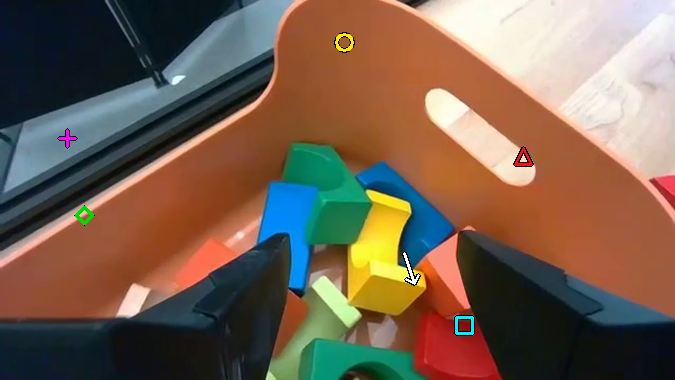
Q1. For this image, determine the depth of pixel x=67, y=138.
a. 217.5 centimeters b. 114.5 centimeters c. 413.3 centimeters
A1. b. 114.5 centimeters

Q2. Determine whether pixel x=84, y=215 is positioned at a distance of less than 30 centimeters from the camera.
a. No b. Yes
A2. b. Yes

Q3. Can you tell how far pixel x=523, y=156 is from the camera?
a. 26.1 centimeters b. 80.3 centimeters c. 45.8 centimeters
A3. a. 26.1 centimeters

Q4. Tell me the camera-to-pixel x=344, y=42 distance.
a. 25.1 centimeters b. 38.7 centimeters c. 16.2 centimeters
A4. c. 16.2 centimeters

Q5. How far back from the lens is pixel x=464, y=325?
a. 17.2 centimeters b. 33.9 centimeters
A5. a. 17.2 centimeters

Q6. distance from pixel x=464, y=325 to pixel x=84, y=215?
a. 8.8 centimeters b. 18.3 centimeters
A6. b. 18.3 centimeters

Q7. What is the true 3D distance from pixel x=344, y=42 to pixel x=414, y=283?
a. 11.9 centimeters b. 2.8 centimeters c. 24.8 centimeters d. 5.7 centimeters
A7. a. 11.9 centimeters

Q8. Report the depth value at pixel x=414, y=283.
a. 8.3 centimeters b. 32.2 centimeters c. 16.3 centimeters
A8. c. 16.3 centimeters

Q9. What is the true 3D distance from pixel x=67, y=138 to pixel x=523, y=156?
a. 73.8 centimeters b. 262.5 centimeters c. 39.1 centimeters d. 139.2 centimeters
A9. d. 139.2 centimeters

